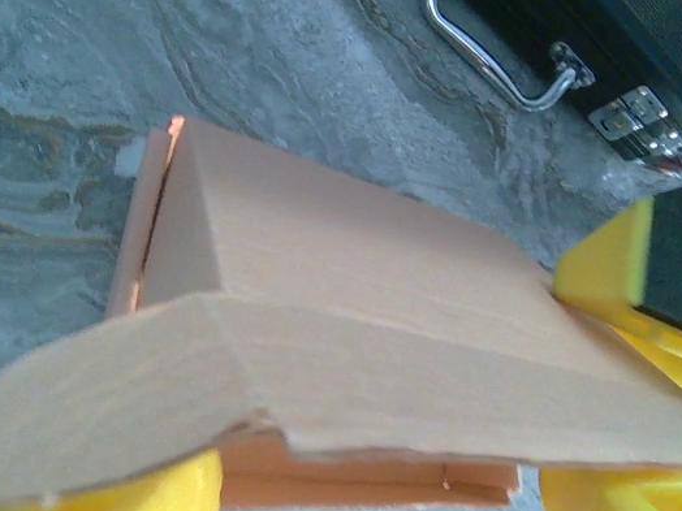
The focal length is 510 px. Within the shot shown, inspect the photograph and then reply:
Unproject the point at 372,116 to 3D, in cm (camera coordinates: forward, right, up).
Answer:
(25.4, 1.6, 6.9)

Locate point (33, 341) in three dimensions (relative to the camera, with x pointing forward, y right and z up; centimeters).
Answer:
(16.2, -9.5, -2.7)

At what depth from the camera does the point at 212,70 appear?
217mm

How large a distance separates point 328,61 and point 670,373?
7.72 inches

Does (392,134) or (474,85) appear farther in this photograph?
(474,85)

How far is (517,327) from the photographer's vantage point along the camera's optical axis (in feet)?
0.383

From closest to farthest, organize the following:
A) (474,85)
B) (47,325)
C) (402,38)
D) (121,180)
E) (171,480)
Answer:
(171,480), (47,325), (121,180), (402,38), (474,85)

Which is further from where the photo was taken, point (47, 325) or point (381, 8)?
point (381, 8)

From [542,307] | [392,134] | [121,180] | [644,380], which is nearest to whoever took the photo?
[644,380]

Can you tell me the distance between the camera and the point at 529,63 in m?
0.327

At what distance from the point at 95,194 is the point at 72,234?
0.017 m

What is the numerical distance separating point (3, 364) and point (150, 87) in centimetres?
11.1

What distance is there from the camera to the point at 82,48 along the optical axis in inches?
7.60

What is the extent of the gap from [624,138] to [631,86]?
0.042 metres

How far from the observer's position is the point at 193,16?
0.219 meters

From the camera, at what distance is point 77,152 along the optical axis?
183mm

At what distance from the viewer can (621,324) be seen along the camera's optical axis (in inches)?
5.64

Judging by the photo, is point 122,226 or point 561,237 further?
point 561,237

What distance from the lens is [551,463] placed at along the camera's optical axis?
0.058m

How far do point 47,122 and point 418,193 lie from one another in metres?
0.159

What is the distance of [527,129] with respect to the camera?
316mm

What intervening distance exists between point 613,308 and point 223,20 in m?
0.194

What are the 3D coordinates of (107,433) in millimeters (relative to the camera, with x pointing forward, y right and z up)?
(51, -23, -18)
